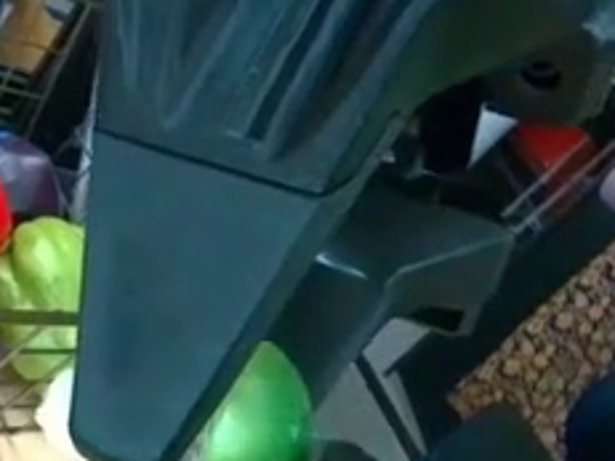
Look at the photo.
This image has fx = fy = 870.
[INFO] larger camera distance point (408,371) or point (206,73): point (408,371)
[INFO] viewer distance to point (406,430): 2.15 meters
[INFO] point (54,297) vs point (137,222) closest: point (137,222)
